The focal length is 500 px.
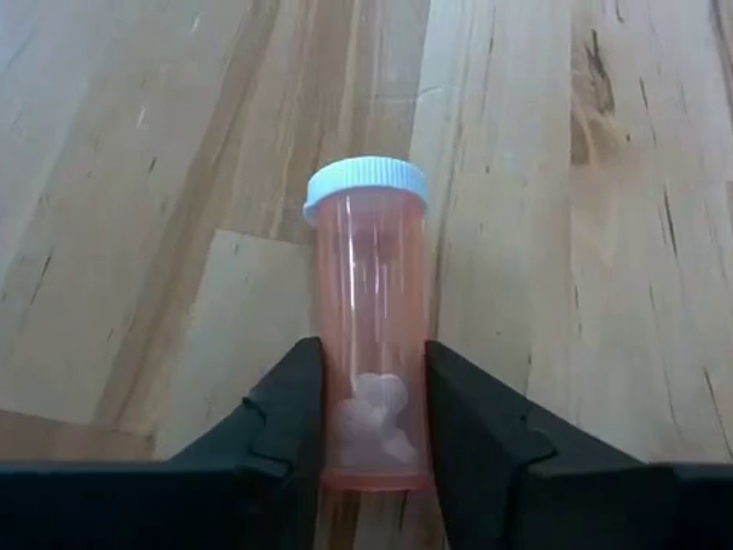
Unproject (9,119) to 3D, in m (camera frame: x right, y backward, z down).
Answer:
(-0.085, -0.112, -0.037)

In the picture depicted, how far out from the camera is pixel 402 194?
97mm

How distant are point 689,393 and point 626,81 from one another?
0.268 feet

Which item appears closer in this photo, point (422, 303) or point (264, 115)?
point (422, 303)

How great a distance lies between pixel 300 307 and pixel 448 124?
6.0 cm

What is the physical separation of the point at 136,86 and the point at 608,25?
12.9 cm

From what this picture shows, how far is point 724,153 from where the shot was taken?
0.13m

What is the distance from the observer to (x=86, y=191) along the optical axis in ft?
0.35

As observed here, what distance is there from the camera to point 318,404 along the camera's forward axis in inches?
2.96

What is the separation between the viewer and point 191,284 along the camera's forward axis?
104mm

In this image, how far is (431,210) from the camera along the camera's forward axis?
117mm

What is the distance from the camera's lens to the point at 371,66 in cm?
12.9

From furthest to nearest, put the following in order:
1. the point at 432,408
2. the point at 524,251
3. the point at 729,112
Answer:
the point at 729,112, the point at 524,251, the point at 432,408

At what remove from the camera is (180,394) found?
0.10 metres

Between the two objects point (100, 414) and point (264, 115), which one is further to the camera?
point (264, 115)

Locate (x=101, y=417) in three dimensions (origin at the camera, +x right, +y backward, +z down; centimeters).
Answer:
(-5.2, -9.4, 2.8)

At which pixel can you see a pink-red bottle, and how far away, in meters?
(368, 275), 0.092 meters

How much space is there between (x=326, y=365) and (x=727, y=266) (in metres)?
0.10
